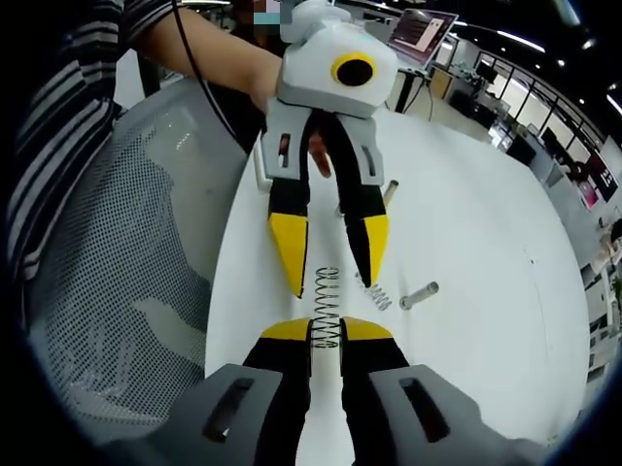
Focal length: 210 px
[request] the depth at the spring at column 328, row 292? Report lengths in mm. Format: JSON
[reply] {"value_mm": 209}
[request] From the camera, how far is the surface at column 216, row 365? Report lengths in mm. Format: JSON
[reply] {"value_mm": 149}
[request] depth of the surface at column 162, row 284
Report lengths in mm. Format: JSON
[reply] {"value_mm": 174}
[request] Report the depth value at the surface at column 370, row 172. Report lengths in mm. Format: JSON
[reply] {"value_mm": 142}
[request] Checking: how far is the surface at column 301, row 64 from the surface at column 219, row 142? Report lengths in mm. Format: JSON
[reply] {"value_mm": 220}
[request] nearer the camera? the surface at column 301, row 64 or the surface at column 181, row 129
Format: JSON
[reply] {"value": "surface at column 301, row 64"}
